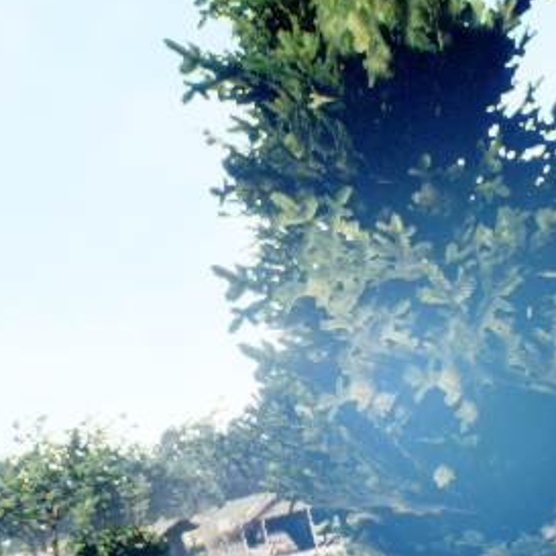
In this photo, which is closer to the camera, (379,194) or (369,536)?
(369,536)

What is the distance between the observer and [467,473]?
6.99 m

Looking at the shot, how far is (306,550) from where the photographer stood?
52.0m

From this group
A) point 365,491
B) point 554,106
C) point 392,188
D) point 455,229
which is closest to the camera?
point 365,491

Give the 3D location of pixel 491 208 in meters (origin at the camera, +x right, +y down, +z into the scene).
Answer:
(2.95, -0.90, 8.94)

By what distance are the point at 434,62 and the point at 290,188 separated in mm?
2305

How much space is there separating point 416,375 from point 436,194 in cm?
255

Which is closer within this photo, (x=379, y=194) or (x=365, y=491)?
(x=365, y=491)

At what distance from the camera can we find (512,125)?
28.8 ft

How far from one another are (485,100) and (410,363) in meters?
3.74

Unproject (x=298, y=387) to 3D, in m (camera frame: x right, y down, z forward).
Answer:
(0.28, 1.39, 7.96)

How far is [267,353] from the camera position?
25.9 ft

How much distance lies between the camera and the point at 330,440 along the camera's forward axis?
790 centimetres

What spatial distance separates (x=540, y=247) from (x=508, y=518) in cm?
322

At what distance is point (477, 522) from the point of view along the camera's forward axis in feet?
25.6

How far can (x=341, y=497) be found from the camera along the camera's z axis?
7505mm

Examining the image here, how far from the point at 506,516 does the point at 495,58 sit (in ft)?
18.2

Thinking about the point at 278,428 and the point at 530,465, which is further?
the point at 278,428

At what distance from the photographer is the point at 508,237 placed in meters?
7.19

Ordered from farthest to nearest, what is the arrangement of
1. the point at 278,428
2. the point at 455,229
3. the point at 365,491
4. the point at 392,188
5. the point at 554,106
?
the point at 278,428
the point at 554,106
the point at 392,188
the point at 455,229
the point at 365,491

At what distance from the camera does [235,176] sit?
28.9ft

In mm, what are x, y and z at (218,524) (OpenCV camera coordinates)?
(-5563, 23978, 60866)

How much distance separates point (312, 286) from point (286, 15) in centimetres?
433
